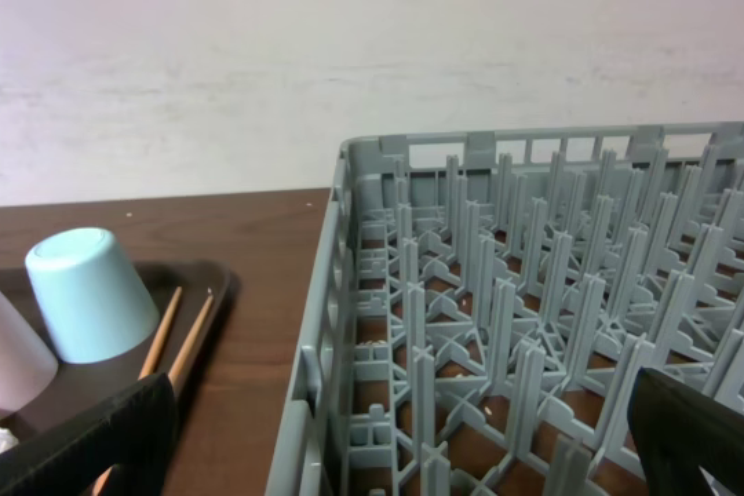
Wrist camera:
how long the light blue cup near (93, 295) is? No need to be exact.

4 inches

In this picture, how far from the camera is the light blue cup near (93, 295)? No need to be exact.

12 inches

